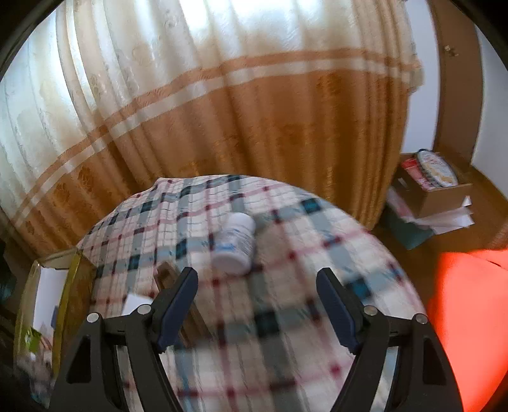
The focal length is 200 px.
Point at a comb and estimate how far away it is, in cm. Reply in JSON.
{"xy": [165, 275], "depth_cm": 18.2}
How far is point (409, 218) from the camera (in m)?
0.589
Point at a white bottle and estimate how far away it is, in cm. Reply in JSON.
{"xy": [235, 247], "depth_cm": 16.6}
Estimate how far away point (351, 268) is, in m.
0.150
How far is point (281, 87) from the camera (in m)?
0.426
